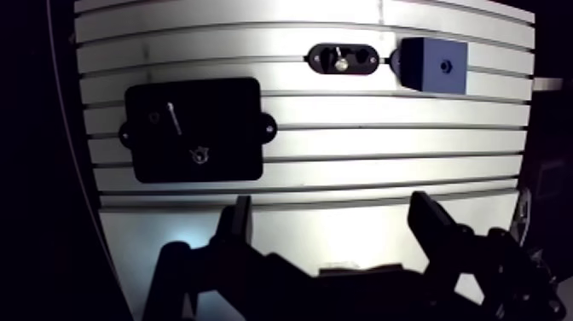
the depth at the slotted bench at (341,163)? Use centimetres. around 50.2 cm
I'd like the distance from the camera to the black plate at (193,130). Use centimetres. around 46.7 cm
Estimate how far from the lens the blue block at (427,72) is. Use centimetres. around 39.0 cm
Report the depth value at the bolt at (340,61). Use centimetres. around 43.5 cm
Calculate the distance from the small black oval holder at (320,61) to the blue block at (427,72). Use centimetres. around 15.0 cm
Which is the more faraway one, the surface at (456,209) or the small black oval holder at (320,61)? the surface at (456,209)
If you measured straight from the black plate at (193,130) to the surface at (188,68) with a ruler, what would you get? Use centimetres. around 9.0 cm
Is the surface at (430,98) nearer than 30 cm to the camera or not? nope
